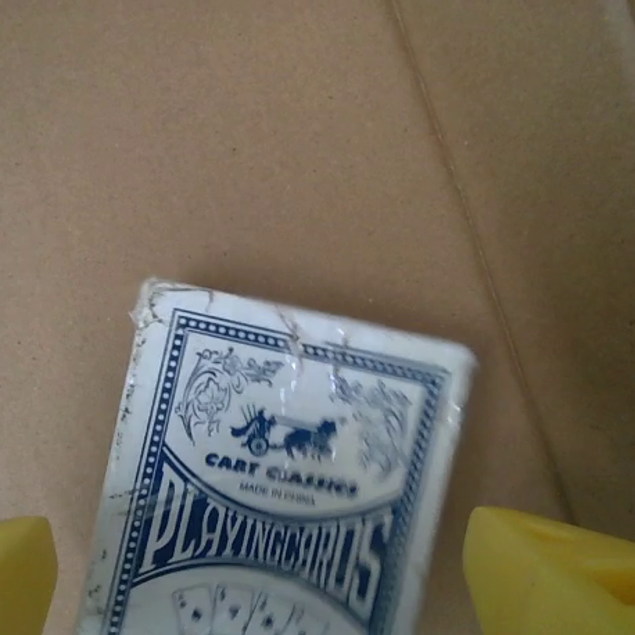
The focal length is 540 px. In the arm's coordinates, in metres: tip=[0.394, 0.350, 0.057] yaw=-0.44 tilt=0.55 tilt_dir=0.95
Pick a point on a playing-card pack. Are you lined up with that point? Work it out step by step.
Playing-card pack: pixel (280, 458)
Where the gripper would land: (255, 527)
Error right in the image: about 0.005 m
Error up in the image: about 0.013 m
Image right, in the arm's axes = (cos(yaw), sin(yaw)) = (cos(-0.44), sin(-0.44)) = (0.905, -0.426)
Image up, in the arm's axes = (-sin(yaw), cos(yaw)) = (0.426, 0.905)
Move = error right * image right + error up * image up = 0.005 * (0.905, -0.426) + 0.013 * (0.426, 0.905) = (0.010, 0.010) m
Target = tip + move = (0.394, 0.350) + (0.010, 0.010) = (0.404, 0.360) m
Distance to move = sqrt(0.010^2 + 0.010^2) = 0.014 m
Lined up (within 0.02 m)? 0.014 < 0.02, so yes
